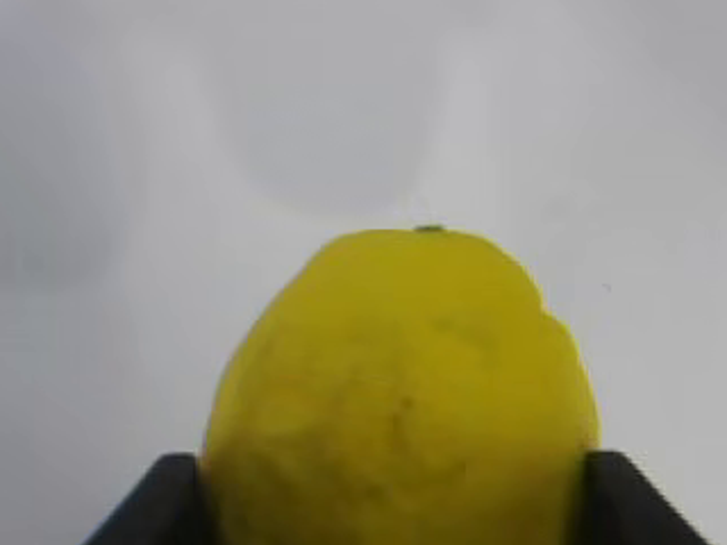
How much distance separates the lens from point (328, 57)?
246mm

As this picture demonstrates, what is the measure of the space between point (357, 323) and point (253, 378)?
0.042ft

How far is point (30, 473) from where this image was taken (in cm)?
25.1

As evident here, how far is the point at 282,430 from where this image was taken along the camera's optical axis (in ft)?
0.362

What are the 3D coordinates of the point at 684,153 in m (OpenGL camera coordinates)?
(0.070, 0.026, -0.242)

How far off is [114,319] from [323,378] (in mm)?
150

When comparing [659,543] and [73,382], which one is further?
[73,382]

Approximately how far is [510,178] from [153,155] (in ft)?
0.259

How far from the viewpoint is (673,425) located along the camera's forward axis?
240mm

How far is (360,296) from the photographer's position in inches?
4.59

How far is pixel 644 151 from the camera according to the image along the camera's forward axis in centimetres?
24.3

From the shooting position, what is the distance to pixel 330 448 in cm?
10.8

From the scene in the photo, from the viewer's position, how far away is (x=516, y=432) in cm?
11.1

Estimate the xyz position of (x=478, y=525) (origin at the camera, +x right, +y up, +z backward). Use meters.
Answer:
(0.011, -0.025, -0.108)

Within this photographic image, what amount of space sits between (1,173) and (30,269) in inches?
0.87

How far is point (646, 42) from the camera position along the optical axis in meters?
0.243

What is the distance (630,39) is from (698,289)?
57 mm

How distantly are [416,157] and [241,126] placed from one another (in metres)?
0.039

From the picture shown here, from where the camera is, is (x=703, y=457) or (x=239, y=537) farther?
(x=703, y=457)

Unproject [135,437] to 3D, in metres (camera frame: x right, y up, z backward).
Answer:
(-0.051, -0.037, -0.250)

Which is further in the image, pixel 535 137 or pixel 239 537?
pixel 535 137
